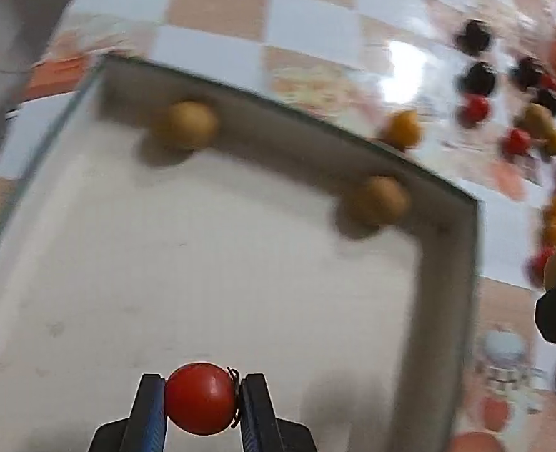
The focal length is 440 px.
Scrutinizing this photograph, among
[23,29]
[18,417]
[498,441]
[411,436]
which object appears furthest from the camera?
[23,29]

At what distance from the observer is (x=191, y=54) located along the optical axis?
25.4 centimetres

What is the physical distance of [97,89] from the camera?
20.4 cm

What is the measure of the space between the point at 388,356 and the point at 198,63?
19.7 centimetres

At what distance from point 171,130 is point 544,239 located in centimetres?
25.8

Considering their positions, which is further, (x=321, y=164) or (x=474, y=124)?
(x=474, y=124)

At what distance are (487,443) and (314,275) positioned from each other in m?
0.145

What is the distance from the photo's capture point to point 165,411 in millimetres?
107

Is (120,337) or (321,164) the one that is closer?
(120,337)

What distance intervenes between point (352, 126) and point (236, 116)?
0.079 m

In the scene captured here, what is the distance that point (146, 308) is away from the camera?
18.7 centimetres

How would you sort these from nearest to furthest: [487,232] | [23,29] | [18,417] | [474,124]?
[18,417] → [487,232] → [474,124] → [23,29]

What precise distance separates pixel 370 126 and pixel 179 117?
12.2 cm

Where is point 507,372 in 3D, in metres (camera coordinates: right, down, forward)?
(0.142, 0.083, 0.231)

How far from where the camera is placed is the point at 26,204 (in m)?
0.168

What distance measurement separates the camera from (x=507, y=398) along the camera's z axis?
0.226 m

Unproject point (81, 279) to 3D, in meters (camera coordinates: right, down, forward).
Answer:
(-0.089, 0.024, 0.185)

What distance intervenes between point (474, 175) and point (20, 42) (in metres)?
1.044

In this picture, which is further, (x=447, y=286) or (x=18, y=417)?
(x=447, y=286)

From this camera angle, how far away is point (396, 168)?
22.4 centimetres

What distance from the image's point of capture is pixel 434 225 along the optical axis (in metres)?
0.248

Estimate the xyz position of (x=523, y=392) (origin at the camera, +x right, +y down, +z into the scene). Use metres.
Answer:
(0.157, 0.096, 0.230)

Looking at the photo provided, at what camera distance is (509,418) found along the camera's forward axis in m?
0.222
